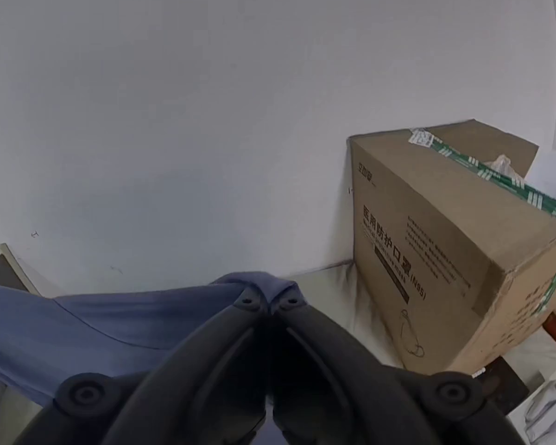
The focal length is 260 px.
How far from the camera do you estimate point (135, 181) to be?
0.747 meters

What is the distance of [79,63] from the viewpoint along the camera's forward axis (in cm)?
51.6

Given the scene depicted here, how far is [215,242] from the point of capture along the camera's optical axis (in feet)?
2.992

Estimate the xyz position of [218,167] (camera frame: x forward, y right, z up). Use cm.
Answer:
(76.6, -17.8, 16.3)

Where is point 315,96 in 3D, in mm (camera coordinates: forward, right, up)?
(688, 112, 358)

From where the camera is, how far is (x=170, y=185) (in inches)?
30.40

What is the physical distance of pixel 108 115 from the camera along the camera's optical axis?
621 mm

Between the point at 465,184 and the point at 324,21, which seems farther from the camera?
the point at 324,21

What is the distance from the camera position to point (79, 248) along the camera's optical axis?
2.793ft

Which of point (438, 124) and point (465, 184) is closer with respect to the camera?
point (465, 184)

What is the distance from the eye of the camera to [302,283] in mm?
981

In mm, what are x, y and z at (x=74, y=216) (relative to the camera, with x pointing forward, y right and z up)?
(778, -740, -9)

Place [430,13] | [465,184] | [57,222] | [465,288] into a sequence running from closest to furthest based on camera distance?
[465,288]
[465,184]
[430,13]
[57,222]

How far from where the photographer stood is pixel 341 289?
0.926m

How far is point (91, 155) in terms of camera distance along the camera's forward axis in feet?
2.211

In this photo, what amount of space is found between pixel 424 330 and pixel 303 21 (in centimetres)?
83.0

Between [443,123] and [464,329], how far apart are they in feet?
2.383

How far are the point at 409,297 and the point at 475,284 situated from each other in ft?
0.837

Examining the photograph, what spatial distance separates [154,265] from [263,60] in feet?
2.663

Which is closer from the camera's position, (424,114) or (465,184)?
(465,184)

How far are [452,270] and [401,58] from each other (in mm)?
641

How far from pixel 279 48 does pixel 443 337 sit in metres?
0.790

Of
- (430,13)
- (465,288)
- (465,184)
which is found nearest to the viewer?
(465,288)
